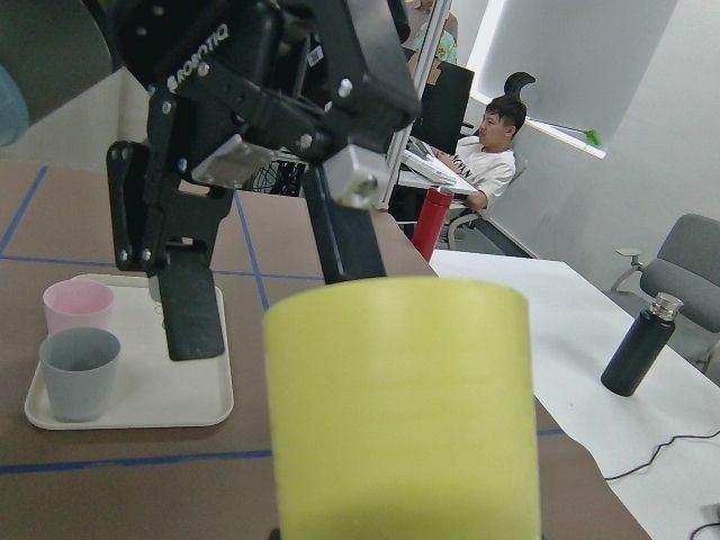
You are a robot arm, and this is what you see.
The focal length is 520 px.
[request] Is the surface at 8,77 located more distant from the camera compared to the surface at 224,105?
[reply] Yes
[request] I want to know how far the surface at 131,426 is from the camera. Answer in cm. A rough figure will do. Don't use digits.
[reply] Fifty-eight centimetres
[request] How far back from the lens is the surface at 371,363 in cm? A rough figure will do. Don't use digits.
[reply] Eleven centimetres
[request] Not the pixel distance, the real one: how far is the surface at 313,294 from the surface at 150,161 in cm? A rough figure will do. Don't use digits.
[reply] Fifteen centimetres
